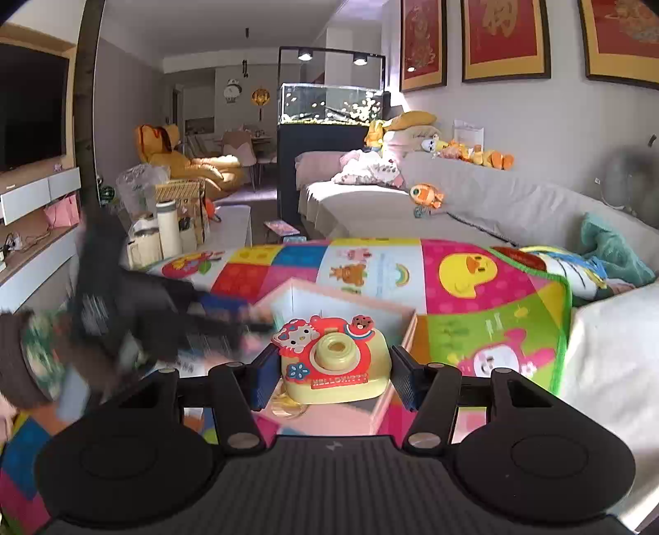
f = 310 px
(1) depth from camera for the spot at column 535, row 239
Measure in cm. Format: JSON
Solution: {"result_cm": 93.7}
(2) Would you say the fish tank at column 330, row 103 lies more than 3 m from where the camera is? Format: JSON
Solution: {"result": false}
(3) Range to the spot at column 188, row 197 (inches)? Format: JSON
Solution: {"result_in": 39.6}
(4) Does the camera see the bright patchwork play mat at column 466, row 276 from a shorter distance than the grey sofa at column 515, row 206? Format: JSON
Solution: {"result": true}
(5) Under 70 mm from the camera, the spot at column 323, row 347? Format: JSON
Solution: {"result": false}
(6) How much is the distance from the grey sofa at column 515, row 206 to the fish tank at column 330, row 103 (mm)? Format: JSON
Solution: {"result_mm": 1912}
